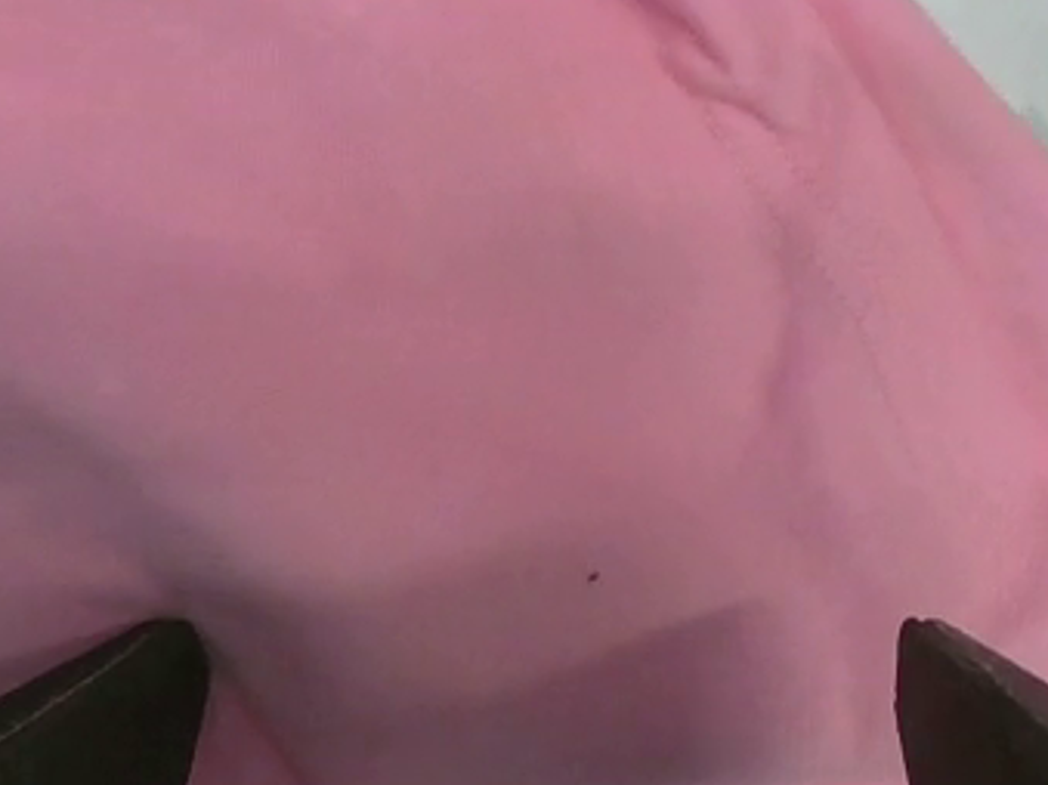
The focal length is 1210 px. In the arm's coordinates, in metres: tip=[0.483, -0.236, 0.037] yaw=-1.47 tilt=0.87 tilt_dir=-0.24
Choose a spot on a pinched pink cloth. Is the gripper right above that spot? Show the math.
Pinched pink cloth: pixel (316, 174)
Going straight down, the gripper lands at: (526, 636)
Gap right in the image ≈ -0.026 m
Gap up in the image ≈ 0.057 m
Image right, in the arm's axes = (cos(yaw), sin(yaw)) = (cos(-1.47), sin(-1.47)) = (0.101, -0.995)
Image up, in the arm's axes = (-sin(yaw), cos(yaw)) = (0.995, 0.101)
Move = gap right × image right + gap up × image up = -0.026 × (0.101, -0.995) + 0.057 × (0.995, 0.101) = (0.054, 0.032) m
New position = tip + move = (0.483, -0.236) + (0.054, 0.032) = (0.537, -0.204) m
Length of the move = √(0.054² + 0.032²) = 0.063 m
Lined up (within 0.02 m)? 0.063 ≥ 0.02, so no
